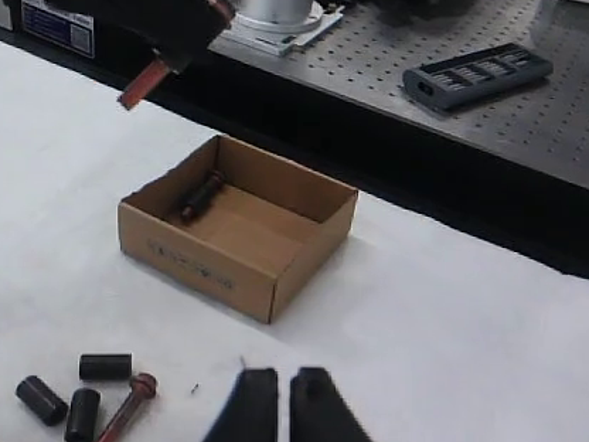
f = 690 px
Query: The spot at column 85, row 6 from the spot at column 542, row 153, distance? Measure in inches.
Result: 18.7 inches.
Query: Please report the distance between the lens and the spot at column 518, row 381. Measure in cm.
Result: 52.9 centimeters.
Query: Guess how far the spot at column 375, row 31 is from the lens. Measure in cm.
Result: 88.7 centimeters.
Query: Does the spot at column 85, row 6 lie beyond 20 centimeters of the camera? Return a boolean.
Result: True
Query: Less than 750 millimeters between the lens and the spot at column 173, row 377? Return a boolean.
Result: True
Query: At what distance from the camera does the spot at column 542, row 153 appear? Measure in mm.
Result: 700 millimeters.
